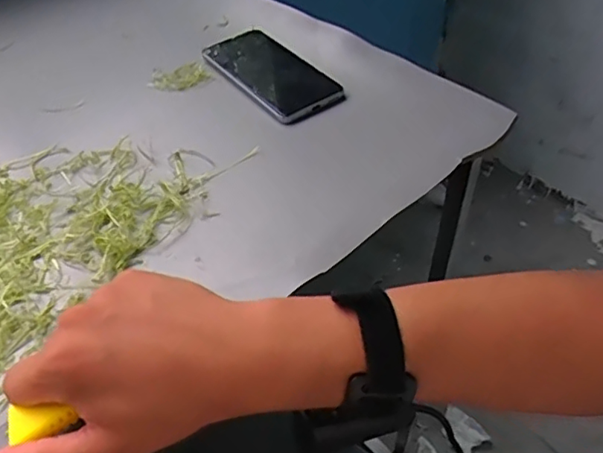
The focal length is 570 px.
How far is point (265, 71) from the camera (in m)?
0.579
